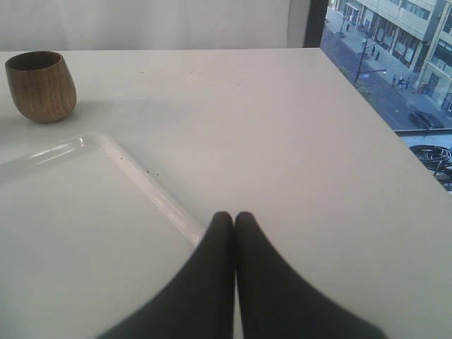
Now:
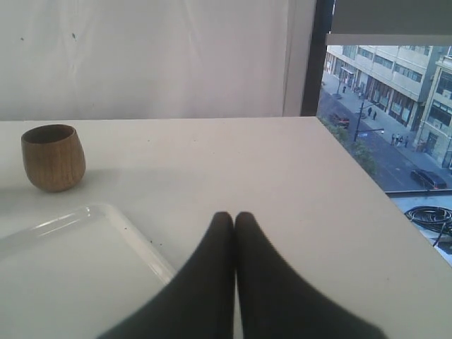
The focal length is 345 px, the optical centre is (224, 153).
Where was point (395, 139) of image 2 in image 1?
[397, 80]
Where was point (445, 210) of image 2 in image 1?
[443, 149]
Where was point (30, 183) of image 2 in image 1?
[20, 114]
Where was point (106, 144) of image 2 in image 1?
[97, 76]
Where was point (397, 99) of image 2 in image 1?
[402, 39]
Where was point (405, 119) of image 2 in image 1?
[408, 60]
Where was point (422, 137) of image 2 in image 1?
[424, 78]
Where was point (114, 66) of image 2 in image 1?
out of view
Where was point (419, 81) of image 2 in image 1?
[426, 19]
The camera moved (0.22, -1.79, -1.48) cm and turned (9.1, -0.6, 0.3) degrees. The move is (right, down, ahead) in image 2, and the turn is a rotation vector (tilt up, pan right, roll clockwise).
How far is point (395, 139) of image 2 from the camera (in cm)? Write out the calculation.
In image 1: (397, 80)
Lens distortion: small
Without the rotation = (397, 80) rotated by (-9.1, 0.6, -0.3) degrees = (398, 135)
Parallax in y = 135 - 139 = -4 px, too small to triangulate
Depth ≈ 215.3 cm
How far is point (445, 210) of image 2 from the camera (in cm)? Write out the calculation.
In image 1: (443, 149)
Lens distortion: small
Without the rotation = (443, 149) rotated by (-9.1, 0.6, -0.3) degrees = (451, 203)
Parallax in y = 203 - 210 = -7 px, too small to triangulate
Depth ≈ 131.7 cm
